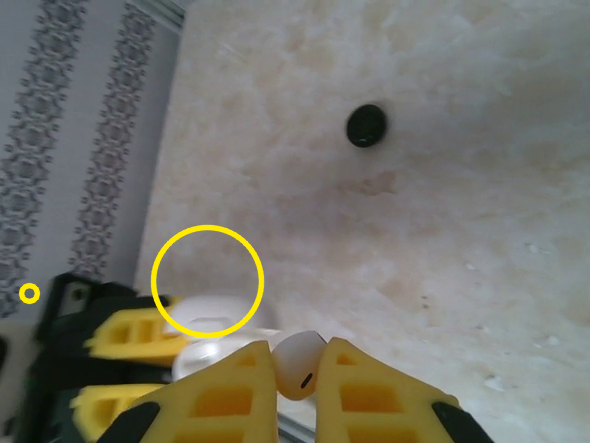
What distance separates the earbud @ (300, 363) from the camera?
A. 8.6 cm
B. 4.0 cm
A.
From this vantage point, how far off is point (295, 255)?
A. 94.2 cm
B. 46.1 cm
B.
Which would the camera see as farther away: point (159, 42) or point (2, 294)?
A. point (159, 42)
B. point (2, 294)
A.
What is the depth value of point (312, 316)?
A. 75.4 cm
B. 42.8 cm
B.
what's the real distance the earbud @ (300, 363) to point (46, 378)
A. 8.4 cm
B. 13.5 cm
B.
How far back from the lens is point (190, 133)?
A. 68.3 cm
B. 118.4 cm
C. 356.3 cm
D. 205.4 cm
A.
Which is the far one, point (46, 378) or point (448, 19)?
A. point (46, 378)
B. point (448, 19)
B.
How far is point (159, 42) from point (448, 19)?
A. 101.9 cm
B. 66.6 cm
B.
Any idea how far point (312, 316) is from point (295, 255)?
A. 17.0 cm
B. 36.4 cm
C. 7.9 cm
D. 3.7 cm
C.
